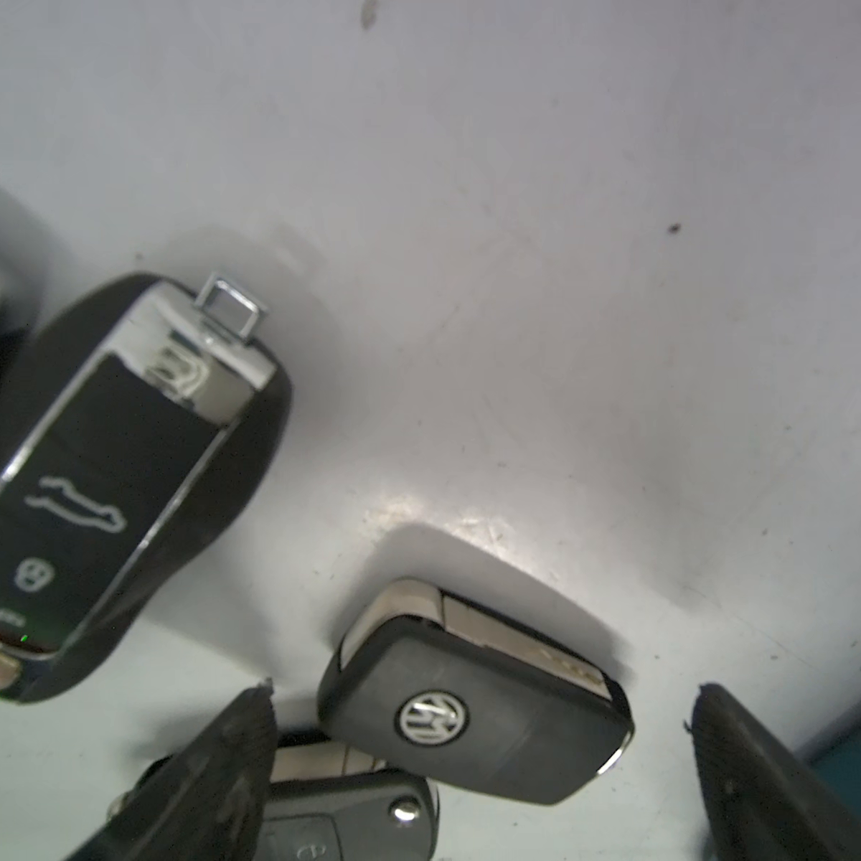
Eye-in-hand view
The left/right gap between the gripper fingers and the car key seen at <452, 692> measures 0.3 cm left.
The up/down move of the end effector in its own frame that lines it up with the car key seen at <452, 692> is 0.7 cm up.
